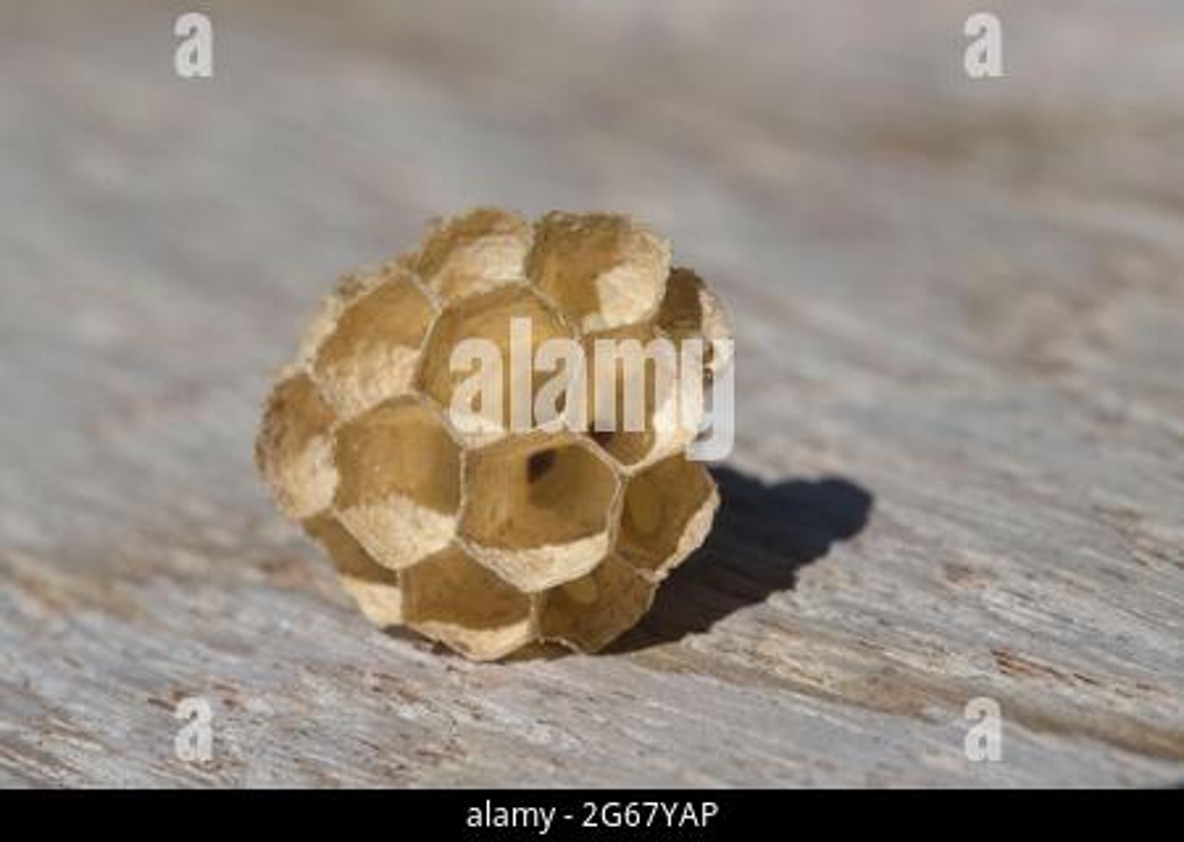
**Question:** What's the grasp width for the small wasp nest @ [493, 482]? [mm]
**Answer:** 16

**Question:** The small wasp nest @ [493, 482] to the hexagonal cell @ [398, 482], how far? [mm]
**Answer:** 4

